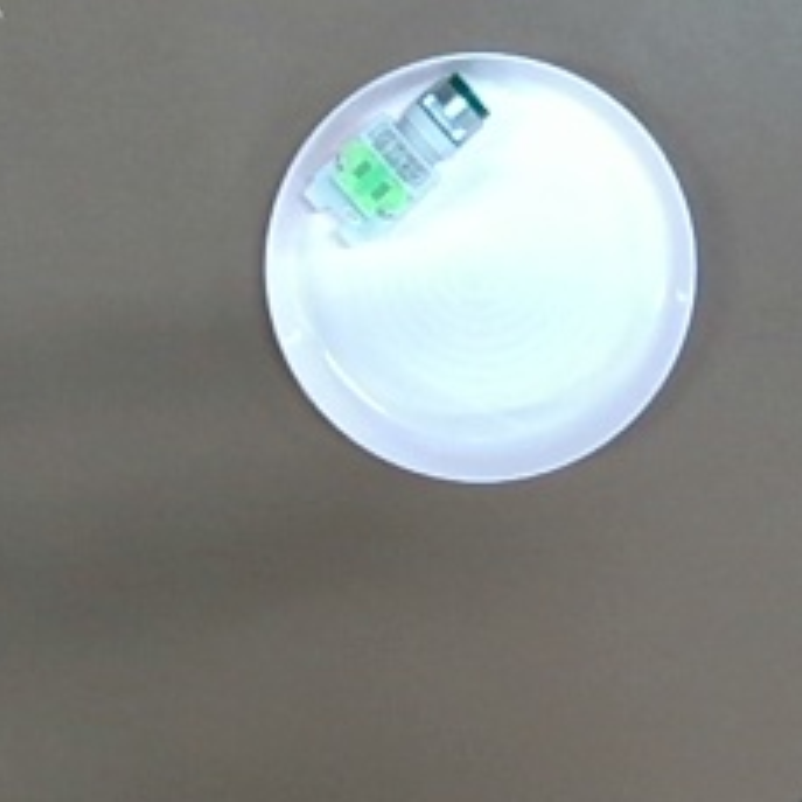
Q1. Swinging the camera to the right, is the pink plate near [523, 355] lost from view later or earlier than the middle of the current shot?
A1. Later

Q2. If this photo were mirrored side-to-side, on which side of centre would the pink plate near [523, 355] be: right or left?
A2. Left

